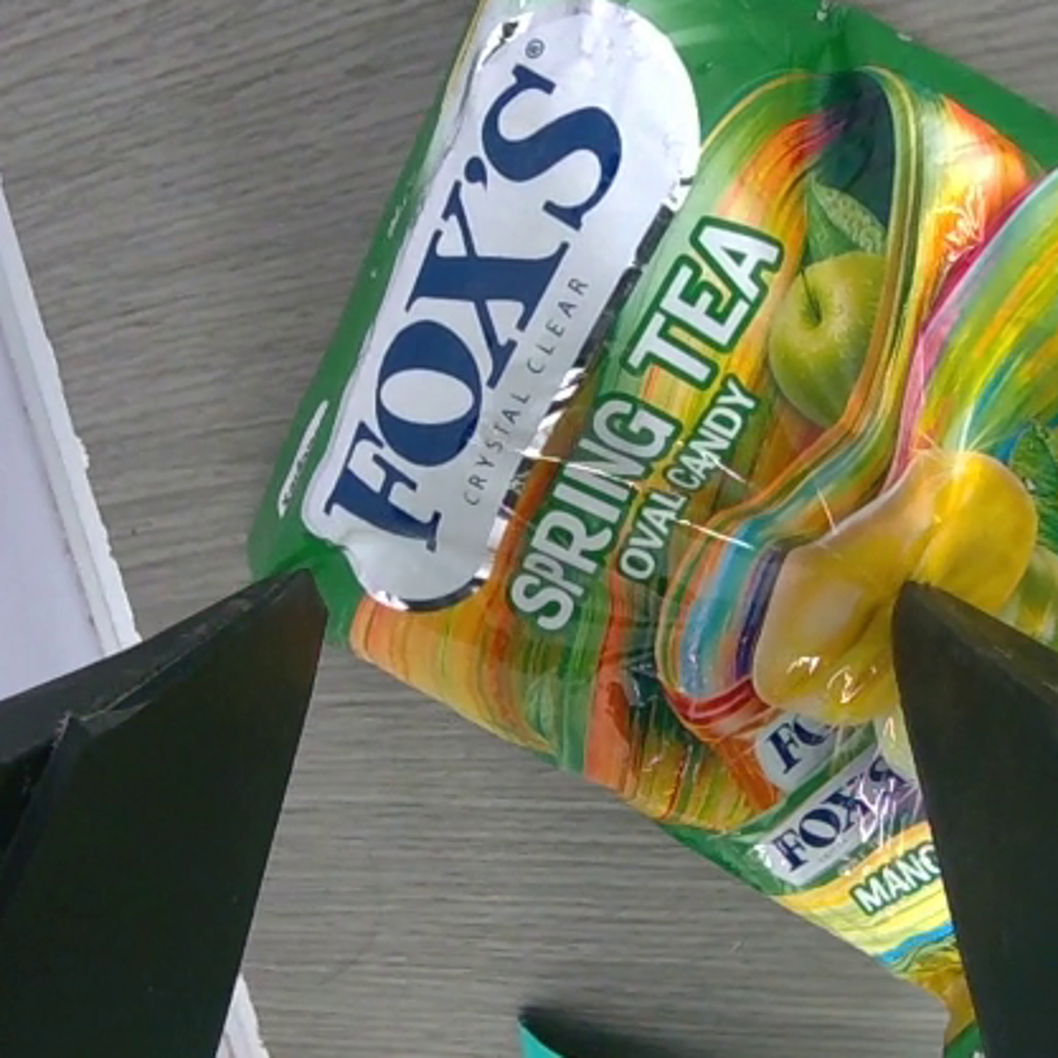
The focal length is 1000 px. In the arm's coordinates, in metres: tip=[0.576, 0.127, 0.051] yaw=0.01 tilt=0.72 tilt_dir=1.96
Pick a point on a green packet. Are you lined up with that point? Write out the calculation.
Green packet: at (752, 326)
Spot straight below the gripper: (604, 597)
Gap right in the picture ≈ 0.021 m
Gap up in the picture ≈ 0.042 m
Picture right, in the arm's axes = (cos(yaw), sin(yaw)) = (cos(0.01), sin(0.01)) = (1.000, 0.010)
Picture up, in the arm's axes = (-sin(yaw), cos(yaw)) = (-0.010, 1.000)
Move = gap right · picture right + gap up · picture up = 0.021 · (1.000, 0.010) + 0.042 · (-0.010, 1.000) = (0.021, 0.042) m
New position = tip + move = (0.576, 0.127) + (0.021, 0.042) = (0.597, 0.169) m
Distance to move = √(0.021² + 0.042²) = 0.047 m
Lined up (within 0.02 m)? 0.047 ≥ 0.02, so no
